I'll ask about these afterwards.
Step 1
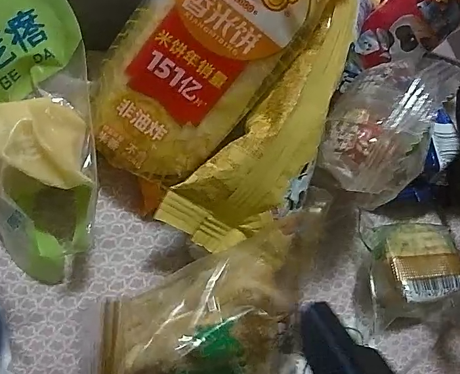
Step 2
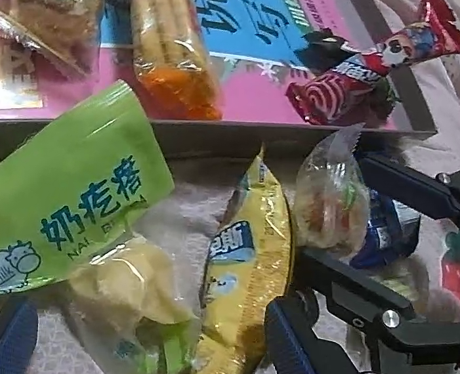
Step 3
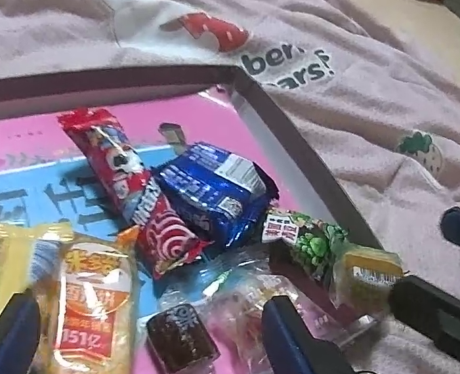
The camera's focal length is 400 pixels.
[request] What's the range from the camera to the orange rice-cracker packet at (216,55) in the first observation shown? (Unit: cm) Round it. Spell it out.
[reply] Eleven centimetres.
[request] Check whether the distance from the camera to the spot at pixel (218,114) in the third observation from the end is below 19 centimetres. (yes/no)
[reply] Yes.
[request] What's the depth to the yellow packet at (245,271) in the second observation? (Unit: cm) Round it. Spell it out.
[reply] Fifteen centimetres.
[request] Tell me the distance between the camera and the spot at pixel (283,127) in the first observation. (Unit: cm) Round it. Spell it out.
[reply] Ten centimetres.
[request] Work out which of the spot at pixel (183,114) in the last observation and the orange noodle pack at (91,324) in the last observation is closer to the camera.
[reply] The orange noodle pack at (91,324) in the last observation.
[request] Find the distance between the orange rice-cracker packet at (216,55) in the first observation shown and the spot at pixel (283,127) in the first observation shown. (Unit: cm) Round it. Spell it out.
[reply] Three centimetres.
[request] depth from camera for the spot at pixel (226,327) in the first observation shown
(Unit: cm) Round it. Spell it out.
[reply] Nine centimetres.
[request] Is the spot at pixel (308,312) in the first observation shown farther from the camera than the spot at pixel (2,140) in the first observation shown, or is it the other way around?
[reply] The spot at pixel (308,312) in the first observation shown.
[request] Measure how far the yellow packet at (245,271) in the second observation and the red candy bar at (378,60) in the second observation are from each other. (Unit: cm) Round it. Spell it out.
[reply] Thirteen centimetres.
